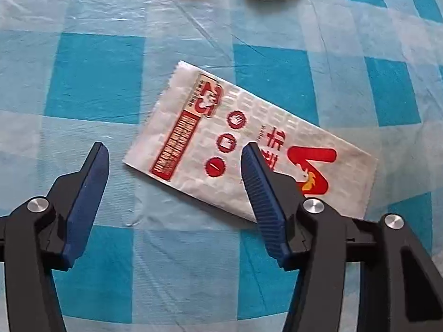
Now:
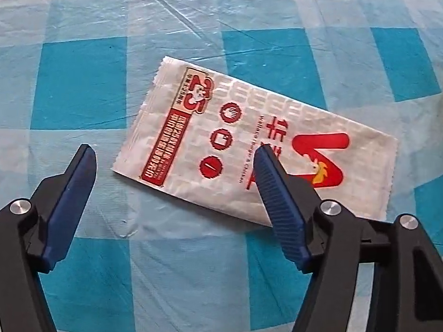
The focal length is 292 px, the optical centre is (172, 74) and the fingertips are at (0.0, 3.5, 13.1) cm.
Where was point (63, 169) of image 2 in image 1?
[78, 164]
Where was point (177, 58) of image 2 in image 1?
[191, 64]
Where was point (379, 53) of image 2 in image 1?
[370, 80]
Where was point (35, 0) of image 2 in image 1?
out of view
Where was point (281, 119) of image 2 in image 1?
[280, 130]
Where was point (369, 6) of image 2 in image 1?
[365, 37]
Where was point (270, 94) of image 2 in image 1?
[272, 106]
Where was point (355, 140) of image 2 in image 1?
[342, 156]
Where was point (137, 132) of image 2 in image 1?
[150, 129]
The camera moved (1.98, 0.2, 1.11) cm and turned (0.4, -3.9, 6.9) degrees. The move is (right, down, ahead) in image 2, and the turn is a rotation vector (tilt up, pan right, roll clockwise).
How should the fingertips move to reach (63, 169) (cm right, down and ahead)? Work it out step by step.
Same point in image 1: (78, 164)
Lens distortion: significant, but it mostly cancels in the depth
Without the rotation = (78, 164) rotated by (-0.4, 3.9, -6.9) degrees = (111, 174)
Disparity in x = 111 - 63 = 48 px
Pixels from centre = 111 - 172 = -61 px
Depth = (focal length × move right - pixels from centre × move ahead) / disparity = (292 × 1.98 - (-61) × 1.11) / 48 = (578.16 - (-67.71)) / 48 = 645.87 / 48 = 13.5 cm
Right of the camera ≈ -5.5 cm
Down from the camera ≈ 4.8 cm
Offset = (right, down, depth) - fingertips = (-5.5, 4.8, 13.5) - (0.0, 3.5, 13.1) = (-5.5, 1.3, 0.4) cm
Between the fingers? no
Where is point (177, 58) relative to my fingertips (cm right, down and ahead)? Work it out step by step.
Same point in image 1: (191, 64)
Lens distortion: small
Without the rotation = (191, 64) rotated by (-0.4, 3.9, -6.9) degrees = (210, 63)
Disparity in x = 210 - 177 = 33 px
Pixels from centre = 210 - 172 = 38 px
Depth = (focal length × move right - pixels from centre × move ahead) / disparity = (292 × 1.98 - 38 × 1.11) / 33 = (578.16 - 42.18) / 33 = 535.98 / 33 = 16.2 cm
Right of the camera = (x - centre x) × depth / focal length = (177 - 172) × 16.2 / 292 = 0.3 cm
Down from the camera = (y - centre y) × depth / focal length = (58 - 74) × 16.2 / 292 = -0.9 cm
Offset = (right, down, depth) - fingertips = (0.3, -0.9, 16.2) - (0.0, 3.5, 13.1) = (0.3, -4.4, 3.1) cm
Between the fingers? no
